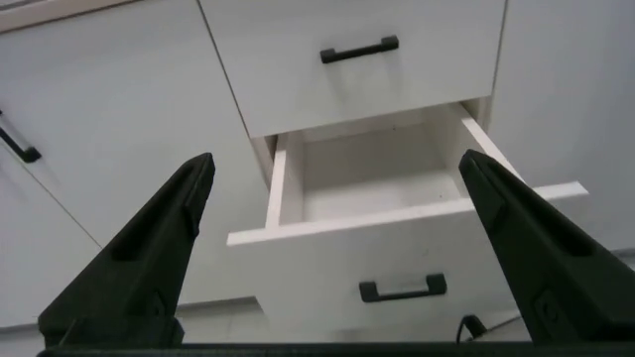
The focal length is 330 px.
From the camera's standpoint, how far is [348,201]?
0.62 meters

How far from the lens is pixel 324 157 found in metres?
0.72

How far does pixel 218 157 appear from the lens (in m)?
0.55

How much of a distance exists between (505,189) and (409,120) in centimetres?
67.1

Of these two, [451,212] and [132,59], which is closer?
[451,212]

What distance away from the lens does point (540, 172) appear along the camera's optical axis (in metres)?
0.57

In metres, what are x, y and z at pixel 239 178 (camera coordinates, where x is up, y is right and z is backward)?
(0.012, -0.138, -0.576)

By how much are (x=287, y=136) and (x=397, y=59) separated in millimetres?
221

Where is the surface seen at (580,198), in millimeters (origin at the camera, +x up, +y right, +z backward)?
(-14, 260, -318)

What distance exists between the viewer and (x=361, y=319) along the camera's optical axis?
17.63 inches

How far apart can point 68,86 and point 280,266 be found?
42.0 cm

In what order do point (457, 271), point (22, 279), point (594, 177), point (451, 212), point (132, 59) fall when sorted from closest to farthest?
point (451, 212)
point (457, 271)
point (132, 59)
point (594, 177)
point (22, 279)

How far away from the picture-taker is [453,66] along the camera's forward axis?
0.46m

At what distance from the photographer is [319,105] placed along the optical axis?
0.49m

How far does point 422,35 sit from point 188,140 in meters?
0.39

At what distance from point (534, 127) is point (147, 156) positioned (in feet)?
2.10

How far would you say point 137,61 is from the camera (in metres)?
0.46

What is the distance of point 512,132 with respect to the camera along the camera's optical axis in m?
0.52

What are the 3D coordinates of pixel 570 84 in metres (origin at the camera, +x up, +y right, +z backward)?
(0.148, 0.373, -0.474)

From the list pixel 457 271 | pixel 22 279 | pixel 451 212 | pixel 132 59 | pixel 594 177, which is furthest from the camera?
pixel 22 279

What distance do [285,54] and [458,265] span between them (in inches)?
13.80

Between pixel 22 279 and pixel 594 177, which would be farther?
pixel 22 279

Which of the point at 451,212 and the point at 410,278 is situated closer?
the point at 451,212
